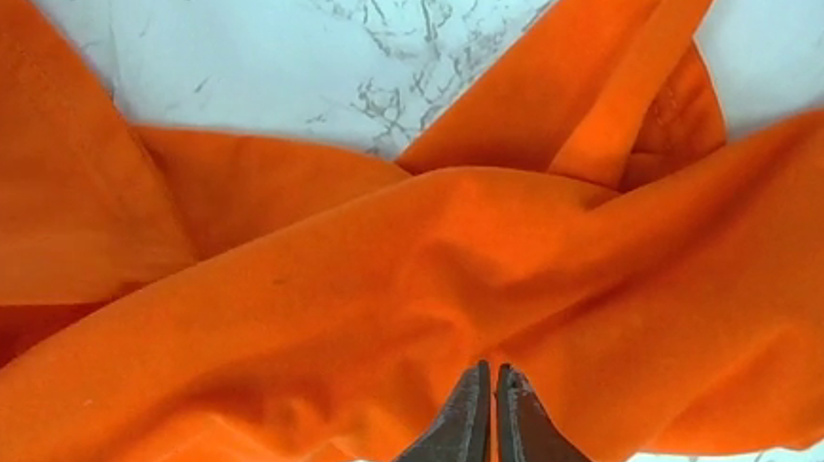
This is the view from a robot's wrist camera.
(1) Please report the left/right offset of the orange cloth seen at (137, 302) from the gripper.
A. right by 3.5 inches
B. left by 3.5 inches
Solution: B.
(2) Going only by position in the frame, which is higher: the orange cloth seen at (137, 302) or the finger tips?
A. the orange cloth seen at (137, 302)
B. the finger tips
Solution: A.
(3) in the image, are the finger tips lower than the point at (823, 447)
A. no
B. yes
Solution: A.
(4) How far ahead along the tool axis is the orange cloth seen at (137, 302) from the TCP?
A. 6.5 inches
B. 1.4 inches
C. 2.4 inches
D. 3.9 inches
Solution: B.
